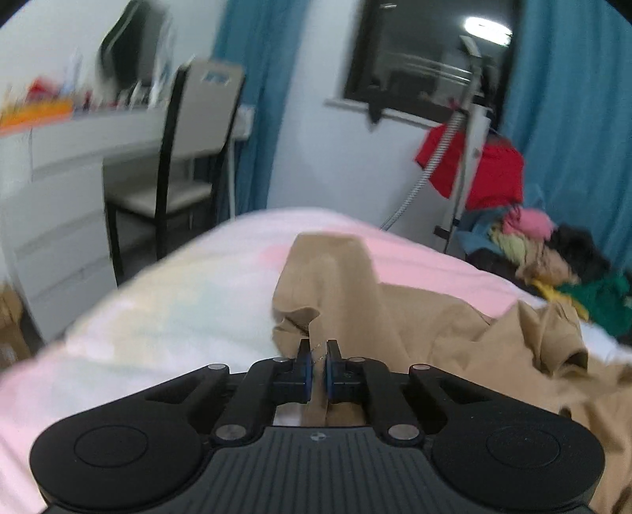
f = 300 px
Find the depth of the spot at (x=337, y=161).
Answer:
141.3 cm
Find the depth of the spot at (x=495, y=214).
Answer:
101.1 cm
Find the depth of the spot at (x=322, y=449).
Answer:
5.6 cm
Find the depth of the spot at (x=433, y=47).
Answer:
108.1 cm
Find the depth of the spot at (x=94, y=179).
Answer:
66.9 cm
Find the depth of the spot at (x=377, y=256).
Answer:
30.5 cm
